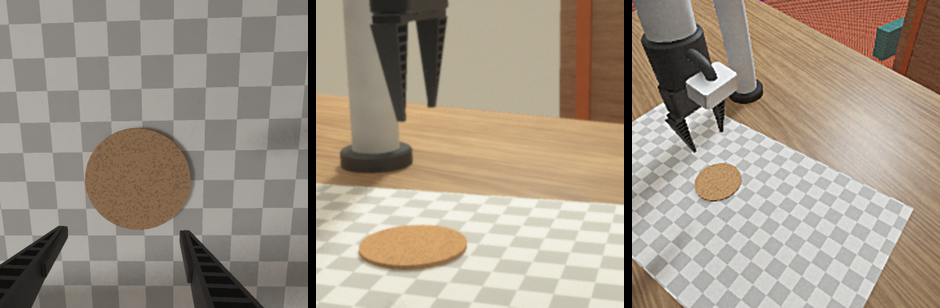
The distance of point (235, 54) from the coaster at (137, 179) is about 0.127m.
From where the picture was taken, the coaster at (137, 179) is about 0.245m away.
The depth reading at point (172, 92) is 0.234m.
